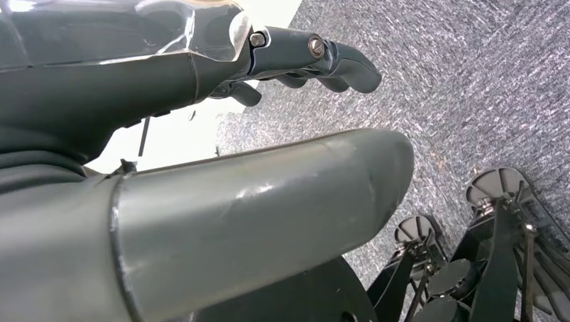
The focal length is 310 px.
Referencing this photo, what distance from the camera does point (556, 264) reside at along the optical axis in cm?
42.0

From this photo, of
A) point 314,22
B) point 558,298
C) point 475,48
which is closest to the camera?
point 558,298

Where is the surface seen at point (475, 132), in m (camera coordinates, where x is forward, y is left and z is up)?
(0.571, -0.362, 0.055)

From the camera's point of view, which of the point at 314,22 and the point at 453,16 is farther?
the point at 314,22

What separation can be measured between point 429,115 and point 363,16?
366 mm

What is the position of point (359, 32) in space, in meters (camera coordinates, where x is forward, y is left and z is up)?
(0.854, -0.210, 0.363)

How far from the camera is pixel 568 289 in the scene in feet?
1.34

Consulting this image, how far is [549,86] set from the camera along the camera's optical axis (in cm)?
47.5

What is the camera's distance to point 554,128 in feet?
1.53

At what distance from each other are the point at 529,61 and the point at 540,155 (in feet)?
0.52

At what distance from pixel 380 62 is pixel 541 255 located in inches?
21.29

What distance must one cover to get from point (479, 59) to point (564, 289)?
403mm

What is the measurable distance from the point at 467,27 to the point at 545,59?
0.528 feet

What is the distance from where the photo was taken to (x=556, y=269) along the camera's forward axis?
0.42 m

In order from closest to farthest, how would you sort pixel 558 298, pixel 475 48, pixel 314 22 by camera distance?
pixel 558 298 → pixel 475 48 → pixel 314 22

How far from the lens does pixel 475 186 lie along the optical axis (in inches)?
21.64

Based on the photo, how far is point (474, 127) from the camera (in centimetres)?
57.3

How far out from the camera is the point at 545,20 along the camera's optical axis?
18.95 inches

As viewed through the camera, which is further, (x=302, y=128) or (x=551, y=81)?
(x=302, y=128)

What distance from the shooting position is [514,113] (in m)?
0.52

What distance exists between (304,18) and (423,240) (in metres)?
0.86

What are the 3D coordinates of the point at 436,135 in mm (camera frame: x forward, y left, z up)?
(641, -322, 54)

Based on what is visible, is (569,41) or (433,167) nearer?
(569,41)
